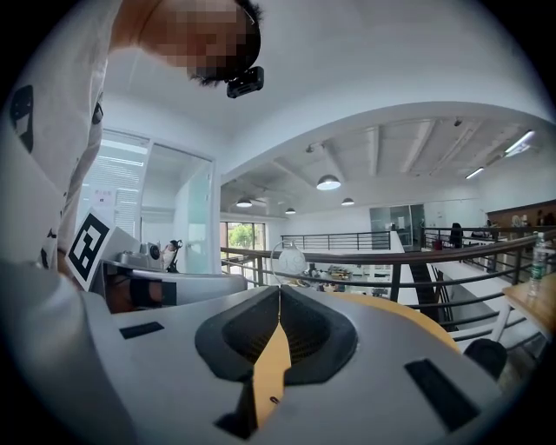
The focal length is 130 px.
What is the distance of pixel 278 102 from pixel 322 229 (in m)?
5.552

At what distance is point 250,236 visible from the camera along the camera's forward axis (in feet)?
19.573

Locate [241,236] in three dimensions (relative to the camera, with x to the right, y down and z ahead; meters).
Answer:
(-1.604, 0.680, 5.616)

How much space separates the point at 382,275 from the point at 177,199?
7.441m

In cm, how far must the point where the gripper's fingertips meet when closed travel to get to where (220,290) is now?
4.4

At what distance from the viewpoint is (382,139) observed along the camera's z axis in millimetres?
2764

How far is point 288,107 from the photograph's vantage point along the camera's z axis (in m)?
1.328

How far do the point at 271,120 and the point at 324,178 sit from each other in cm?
162.6

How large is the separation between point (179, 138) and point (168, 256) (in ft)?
7.052

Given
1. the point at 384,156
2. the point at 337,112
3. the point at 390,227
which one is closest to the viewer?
the point at 337,112

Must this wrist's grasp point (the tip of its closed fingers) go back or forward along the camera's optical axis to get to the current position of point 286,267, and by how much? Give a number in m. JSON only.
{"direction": "forward", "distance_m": 0.490}

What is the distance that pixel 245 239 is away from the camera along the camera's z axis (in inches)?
226.12

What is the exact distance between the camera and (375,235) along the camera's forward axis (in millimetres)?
4991

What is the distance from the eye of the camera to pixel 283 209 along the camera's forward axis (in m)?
6.083

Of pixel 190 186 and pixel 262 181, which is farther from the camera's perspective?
pixel 262 181

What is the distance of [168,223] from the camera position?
2.203 metres

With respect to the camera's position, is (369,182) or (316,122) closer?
(316,122)

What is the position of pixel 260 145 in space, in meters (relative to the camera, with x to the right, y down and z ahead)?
(-0.235, -0.966, 1.536)

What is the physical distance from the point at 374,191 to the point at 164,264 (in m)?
7.247

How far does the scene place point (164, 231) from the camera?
2.127 meters

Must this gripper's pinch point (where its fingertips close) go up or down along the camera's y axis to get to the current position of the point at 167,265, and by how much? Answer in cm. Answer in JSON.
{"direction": "down", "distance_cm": 81.7}

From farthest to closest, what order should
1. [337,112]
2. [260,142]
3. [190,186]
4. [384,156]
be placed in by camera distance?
[384,156] → [190,186] → [260,142] → [337,112]

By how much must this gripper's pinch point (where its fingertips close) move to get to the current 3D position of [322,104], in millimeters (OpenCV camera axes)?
(466, -1269, 962)

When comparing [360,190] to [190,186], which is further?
[360,190]

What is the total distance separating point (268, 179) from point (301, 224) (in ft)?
9.879

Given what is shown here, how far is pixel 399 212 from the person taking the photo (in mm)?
4425

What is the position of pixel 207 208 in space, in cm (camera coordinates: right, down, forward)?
(-105.2, -19.4, 179.7)
